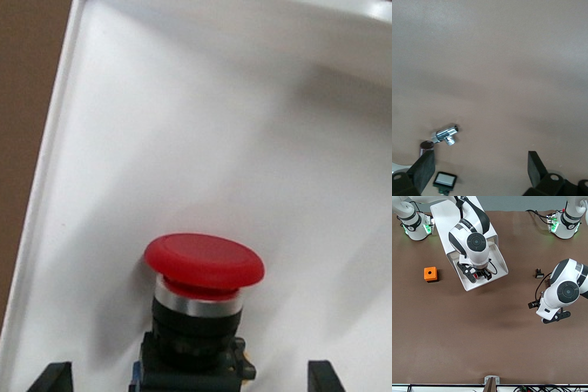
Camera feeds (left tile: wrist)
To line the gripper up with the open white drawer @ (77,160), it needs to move 0.037m left.
